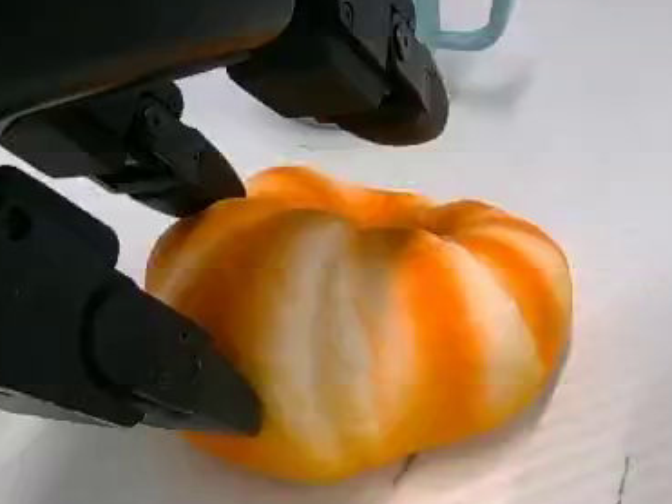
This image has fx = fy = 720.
<question>Along the viewing direction, how far away is the surface at (x=522, y=11)?</question>
<answer>36.0 centimeters</answer>
<question>does the surface at (x=160, y=167) exceed 30 centimeters in distance from the camera</question>
<answer>no</answer>
<question>What's the camera depth reading for the surface at (x=627, y=423)?</question>
<answer>17.0 centimeters</answer>
<question>Need depth of the surface at (x=531, y=144) from the camera.</question>
<answer>26.6 centimeters</answer>
<question>Pick the nearer of the surface at (x=658, y=24) and the surface at (x=268, y=140).</question>
<answer>the surface at (x=268, y=140)</answer>
<question>At what distance from the camera does the surface at (x=573, y=160) appear?</question>
<answer>25.5 centimeters</answer>
<question>What is the distance between the surface at (x=160, y=167) and the surface at (x=268, y=140), measured point to point?</question>
<answer>14.0 centimeters</answer>
